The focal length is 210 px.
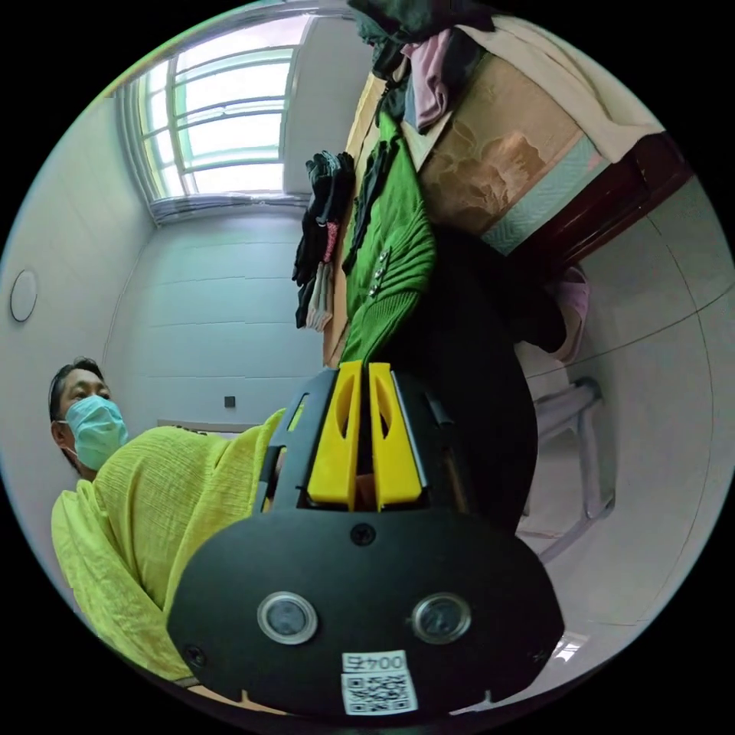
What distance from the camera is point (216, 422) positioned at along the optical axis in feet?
5.604

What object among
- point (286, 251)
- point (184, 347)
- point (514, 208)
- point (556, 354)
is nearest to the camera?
point (514, 208)

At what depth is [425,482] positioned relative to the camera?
0.203 ft

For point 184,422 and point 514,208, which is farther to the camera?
point 184,422

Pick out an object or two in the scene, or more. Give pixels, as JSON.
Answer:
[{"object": "bed", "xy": [498, 169]}]

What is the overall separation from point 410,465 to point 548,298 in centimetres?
57.9

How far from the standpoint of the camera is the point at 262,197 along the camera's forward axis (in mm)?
2085

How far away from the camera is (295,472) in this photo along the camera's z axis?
0.064 metres

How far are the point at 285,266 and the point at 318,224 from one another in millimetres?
1452

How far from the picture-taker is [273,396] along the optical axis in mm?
1939

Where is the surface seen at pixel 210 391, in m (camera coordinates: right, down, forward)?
(-1.558, 0.182, 1.743)

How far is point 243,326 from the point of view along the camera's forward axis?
1977 mm

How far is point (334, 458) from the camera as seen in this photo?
6.9cm

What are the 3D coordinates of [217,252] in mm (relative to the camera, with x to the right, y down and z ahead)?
(-1929, -1517, 2038)

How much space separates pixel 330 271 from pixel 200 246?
2.281 m

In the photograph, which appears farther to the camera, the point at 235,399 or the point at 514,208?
the point at 235,399

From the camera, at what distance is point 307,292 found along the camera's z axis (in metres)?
1.278

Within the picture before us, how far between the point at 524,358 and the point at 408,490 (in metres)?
0.795
